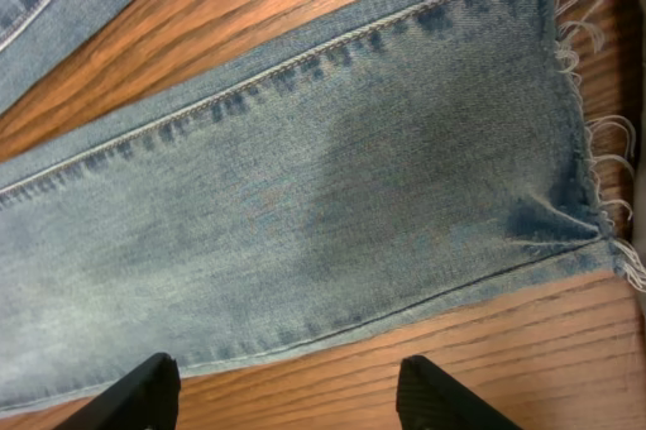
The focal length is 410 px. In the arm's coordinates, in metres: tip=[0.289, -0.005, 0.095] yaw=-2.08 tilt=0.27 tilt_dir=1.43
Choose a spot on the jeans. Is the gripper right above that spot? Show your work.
Jeans: at (339, 190)
Spot straight below the gripper: (346, 191)
Error right in the image ≈ -0.004 m
Error up in the image ≈ 0.000 m
Image right, in the arm's axes = (cos(yaw), sin(yaw)) = (cos(-2.08), sin(-2.08)) = (-0.487, -0.873)
Image up, in the arm's axes = (-sin(yaw), cos(yaw)) = (0.873, -0.487)
Move = error right × image right + error up × image up = -0.004 × (-0.487, -0.873) + 0.000 × (0.873, -0.487) = (0.002, 0.003) m
Goal = tip + move = (0.289, -0.005) + (0.002, 0.003) = (0.291, -0.002) m
Length of the move = √(0.002² + 0.003²) = 0.004 m
Lined up (within 0.02 m)? 0.004 < 0.02, so yes
